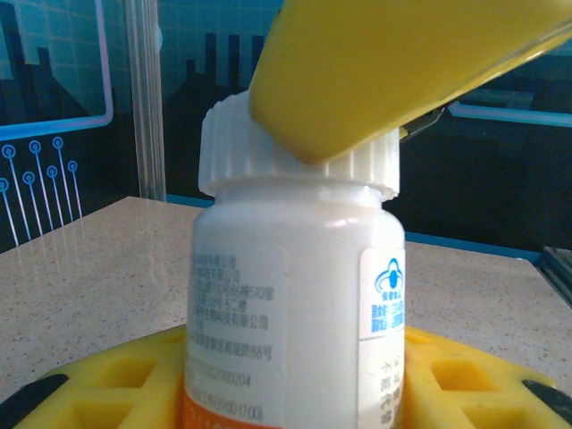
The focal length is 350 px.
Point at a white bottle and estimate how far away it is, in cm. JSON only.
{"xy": [297, 285], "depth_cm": 5.3}
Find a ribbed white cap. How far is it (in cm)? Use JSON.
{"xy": [237, 149], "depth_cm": 6.0}
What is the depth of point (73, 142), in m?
0.531
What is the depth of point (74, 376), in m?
0.064
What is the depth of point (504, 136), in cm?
54.0
